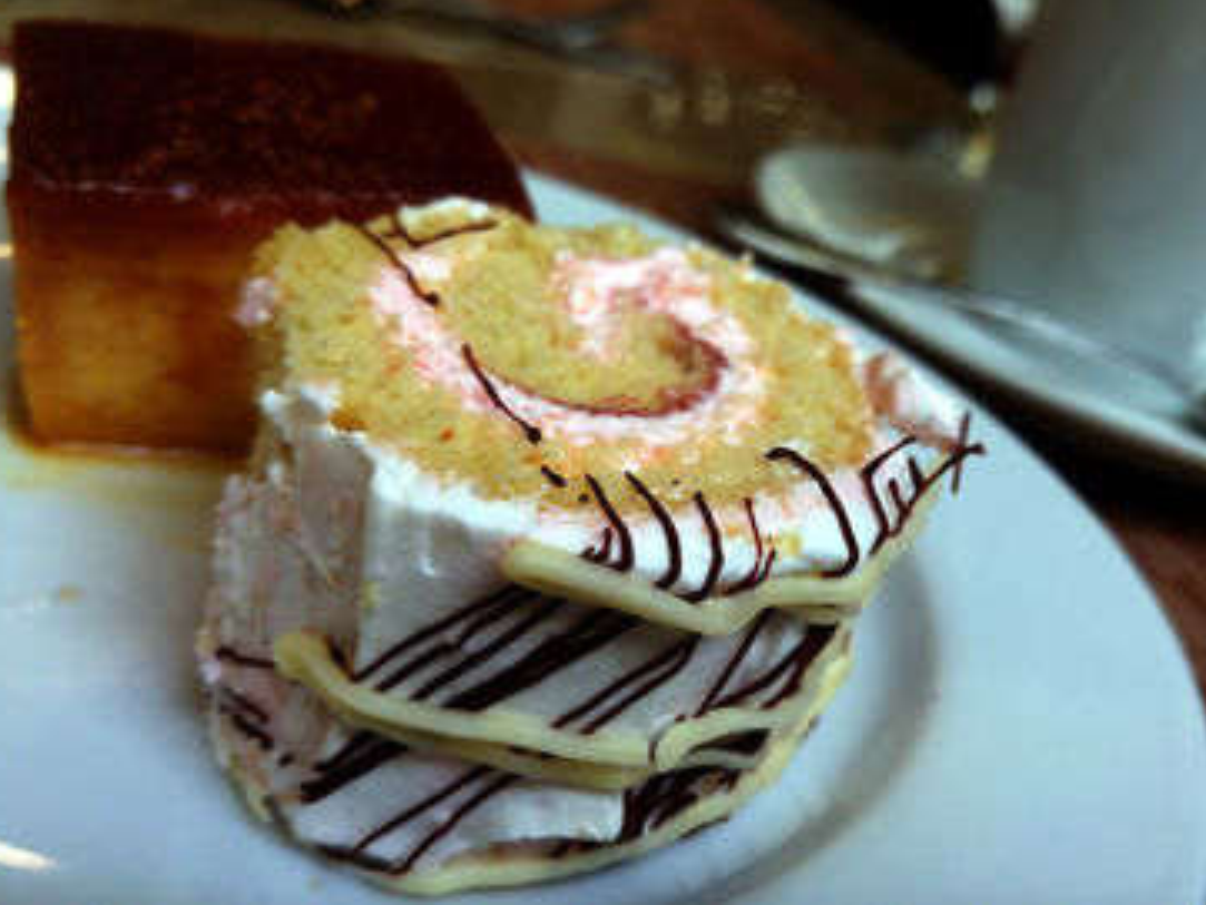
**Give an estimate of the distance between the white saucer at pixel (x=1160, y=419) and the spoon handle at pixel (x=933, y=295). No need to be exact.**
About 4cm, straight-line.

